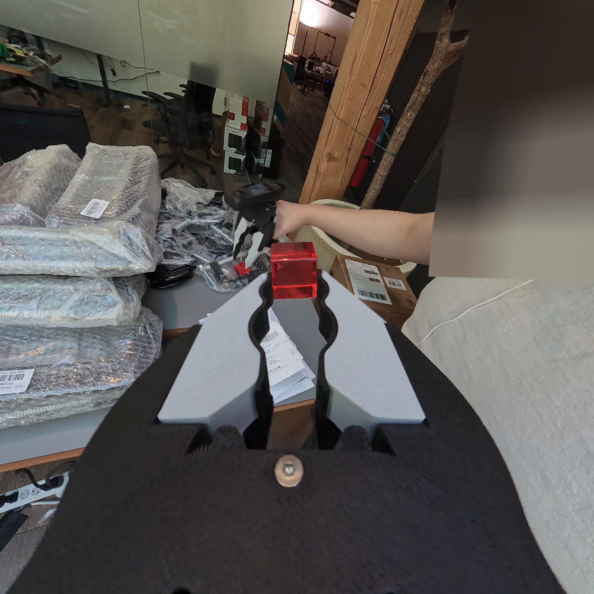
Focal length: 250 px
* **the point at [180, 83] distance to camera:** 203.2 cm
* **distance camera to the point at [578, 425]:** 17.8 cm
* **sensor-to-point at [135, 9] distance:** 156.8 cm
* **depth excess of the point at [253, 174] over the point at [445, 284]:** 286.7 cm
